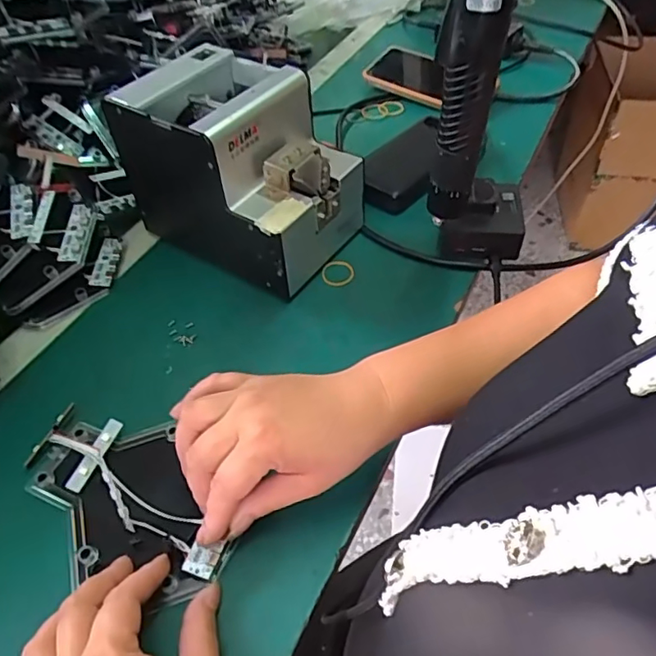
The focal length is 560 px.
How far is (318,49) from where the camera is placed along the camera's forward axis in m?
0.87

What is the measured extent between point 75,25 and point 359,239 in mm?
352

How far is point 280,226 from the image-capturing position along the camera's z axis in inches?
17.77

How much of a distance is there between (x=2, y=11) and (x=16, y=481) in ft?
1.43

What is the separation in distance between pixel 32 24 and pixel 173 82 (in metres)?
0.18

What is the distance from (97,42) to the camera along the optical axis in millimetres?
665

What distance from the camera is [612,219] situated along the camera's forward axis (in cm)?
155.6

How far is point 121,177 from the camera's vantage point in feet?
1.91

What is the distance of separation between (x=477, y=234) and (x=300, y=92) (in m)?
0.20

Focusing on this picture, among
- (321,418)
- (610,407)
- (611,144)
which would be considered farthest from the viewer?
(611,144)

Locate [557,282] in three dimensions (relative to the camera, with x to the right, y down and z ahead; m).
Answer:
(0.159, -0.032, 0.391)

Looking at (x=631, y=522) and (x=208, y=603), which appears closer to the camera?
(x=631, y=522)

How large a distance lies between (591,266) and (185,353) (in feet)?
1.04

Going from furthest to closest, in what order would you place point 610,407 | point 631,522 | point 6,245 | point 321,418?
point 6,245, point 321,418, point 610,407, point 631,522

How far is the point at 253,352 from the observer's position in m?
0.47

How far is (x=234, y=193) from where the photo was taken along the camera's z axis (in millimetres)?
478

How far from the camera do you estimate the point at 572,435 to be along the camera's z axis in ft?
0.69

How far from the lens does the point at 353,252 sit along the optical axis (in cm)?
54.7

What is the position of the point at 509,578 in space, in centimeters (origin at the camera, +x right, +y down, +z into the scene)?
(6.0, 8.2, 18.5)

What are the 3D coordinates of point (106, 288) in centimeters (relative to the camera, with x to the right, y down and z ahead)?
(-20.5, -3.7, 52.1)

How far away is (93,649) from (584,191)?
1.59 m

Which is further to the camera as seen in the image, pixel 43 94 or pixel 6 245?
pixel 43 94

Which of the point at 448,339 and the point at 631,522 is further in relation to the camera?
the point at 448,339
